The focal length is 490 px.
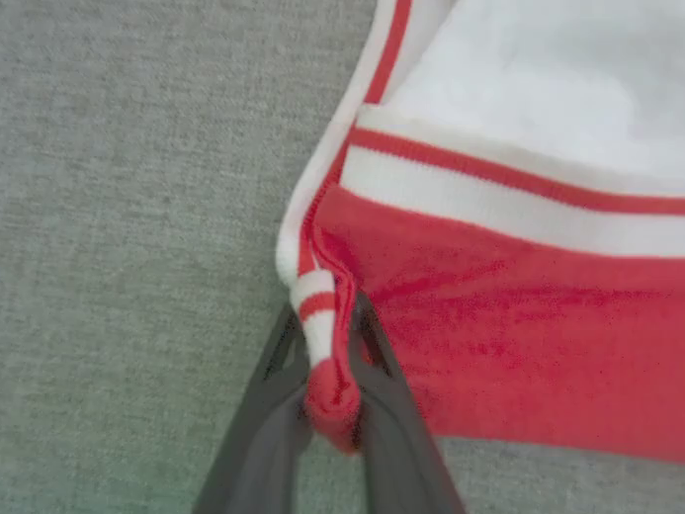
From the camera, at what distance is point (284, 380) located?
78 millimetres

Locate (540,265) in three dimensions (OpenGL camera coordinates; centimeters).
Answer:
(4.0, -0.2, -9.9)

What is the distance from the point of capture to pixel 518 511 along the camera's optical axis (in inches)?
3.91

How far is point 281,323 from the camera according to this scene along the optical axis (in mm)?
89

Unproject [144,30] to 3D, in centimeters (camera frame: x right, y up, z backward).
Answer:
(-4.6, 5.3, -11.0)

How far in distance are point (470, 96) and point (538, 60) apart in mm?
17

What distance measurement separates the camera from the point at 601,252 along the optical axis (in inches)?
3.97

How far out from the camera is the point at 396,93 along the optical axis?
101mm

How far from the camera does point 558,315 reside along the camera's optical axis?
10.1 cm

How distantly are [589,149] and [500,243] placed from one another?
27 mm

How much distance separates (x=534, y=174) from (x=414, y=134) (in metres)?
0.025

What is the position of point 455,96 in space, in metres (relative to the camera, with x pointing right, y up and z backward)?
(0.023, 0.033, -0.100)

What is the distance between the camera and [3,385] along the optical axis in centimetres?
9.4

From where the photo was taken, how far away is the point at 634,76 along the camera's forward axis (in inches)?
4.11

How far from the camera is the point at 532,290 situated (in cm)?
10.0

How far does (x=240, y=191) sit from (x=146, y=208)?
0.82 inches

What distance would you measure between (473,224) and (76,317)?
85mm

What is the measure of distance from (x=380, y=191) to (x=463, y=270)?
0.075 feet
